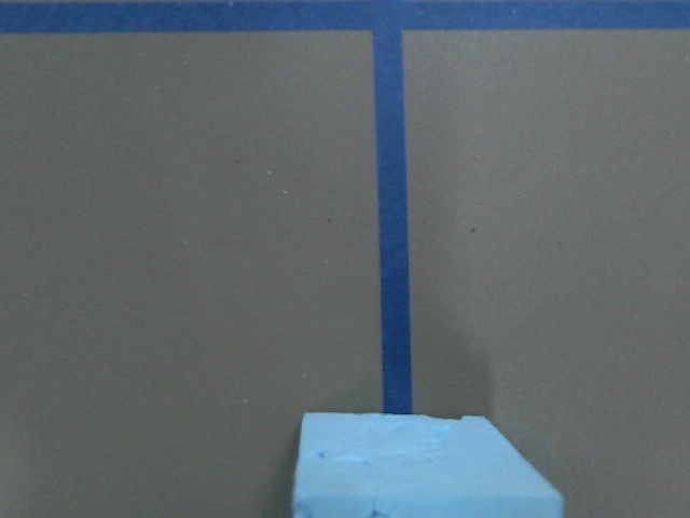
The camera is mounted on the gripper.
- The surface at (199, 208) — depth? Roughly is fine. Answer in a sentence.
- In this image, the depth of the surface at (199, 208) is roughly 18 centimeters.
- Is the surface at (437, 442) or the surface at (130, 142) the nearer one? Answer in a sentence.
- Of the surface at (437, 442) and the surface at (130, 142), the lower depth value goes to the surface at (437, 442).
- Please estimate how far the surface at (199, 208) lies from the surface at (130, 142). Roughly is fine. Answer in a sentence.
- The distance separating the surface at (199, 208) and the surface at (130, 142) is roughly 3 centimeters.
